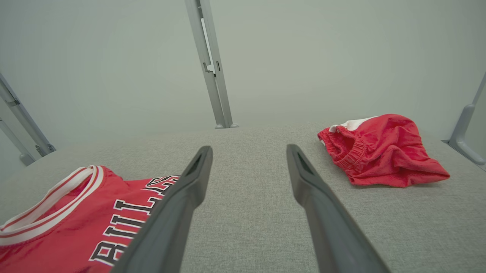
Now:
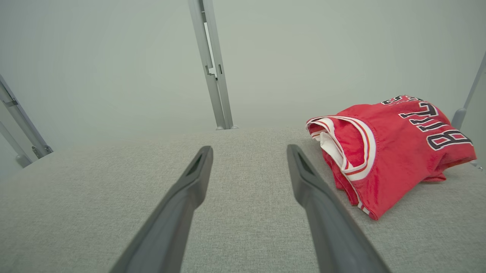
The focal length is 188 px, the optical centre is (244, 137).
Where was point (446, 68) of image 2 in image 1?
[454, 62]
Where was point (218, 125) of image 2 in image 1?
[217, 123]
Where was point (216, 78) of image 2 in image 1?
[214, 74]
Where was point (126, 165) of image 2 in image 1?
[120, 167]
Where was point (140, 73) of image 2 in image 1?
[138, 71]
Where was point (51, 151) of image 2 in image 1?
[53, 149]
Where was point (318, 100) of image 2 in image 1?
[319, 97]
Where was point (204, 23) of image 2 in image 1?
[201, 19]
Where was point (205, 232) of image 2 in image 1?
[194, 240]
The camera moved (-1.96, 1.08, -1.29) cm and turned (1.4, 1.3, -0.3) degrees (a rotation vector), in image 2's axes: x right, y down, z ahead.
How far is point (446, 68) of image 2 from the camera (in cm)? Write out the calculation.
Match in image 1: (454, 62)
Lens distortion: too large to triangulate
Estimated depth ≈ 62.8 cm
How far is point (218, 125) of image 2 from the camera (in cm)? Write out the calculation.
Match in image 1: (217, 123)
Lens distortion: small
Corrected for the turn = (217, 123) rotated by (-1.4, -1.3, 0.3) degrees = (213, 127)
Parallax in x = 213 − 218 = -5 px, too small to triangulate
Estimated depth ≈ 83.6 cm
